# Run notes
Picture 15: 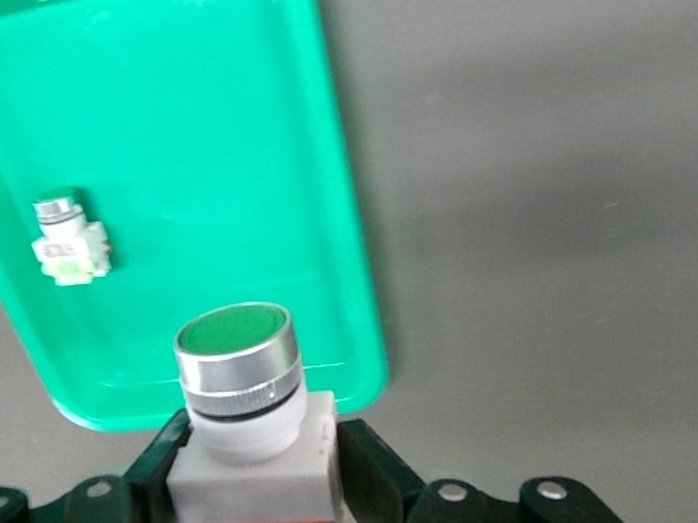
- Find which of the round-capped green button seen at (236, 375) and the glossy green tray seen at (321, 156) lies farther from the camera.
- the glossy green tray
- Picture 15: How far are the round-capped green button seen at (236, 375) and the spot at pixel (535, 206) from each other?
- 0.290 meters
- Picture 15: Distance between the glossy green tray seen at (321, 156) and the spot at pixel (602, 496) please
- 0.369 meters
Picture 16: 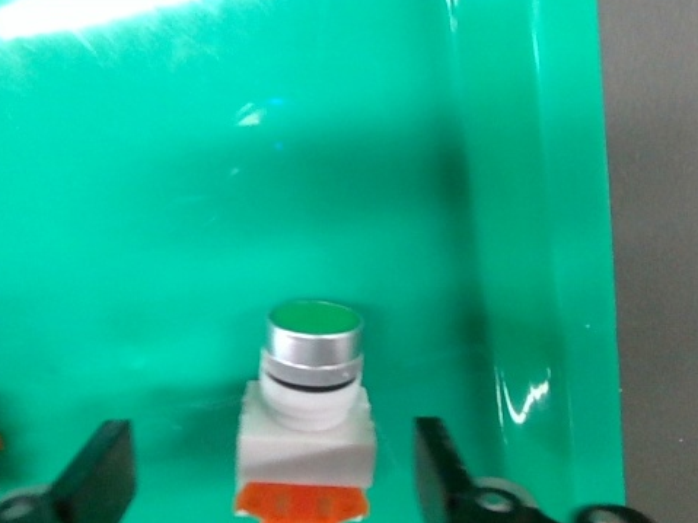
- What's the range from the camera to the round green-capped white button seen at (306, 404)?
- 0.149 meters
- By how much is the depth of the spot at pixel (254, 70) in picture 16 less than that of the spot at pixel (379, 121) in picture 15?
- 0.196 meters
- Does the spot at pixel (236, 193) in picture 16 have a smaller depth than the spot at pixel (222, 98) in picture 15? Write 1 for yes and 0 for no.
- 1
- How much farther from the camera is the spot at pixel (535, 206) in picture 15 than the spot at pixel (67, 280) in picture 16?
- 0.204 meters
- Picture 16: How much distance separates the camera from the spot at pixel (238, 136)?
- 0.152 meters
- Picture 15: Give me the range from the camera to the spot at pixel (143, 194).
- 0.374 meters
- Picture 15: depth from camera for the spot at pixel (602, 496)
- 0.477 meters
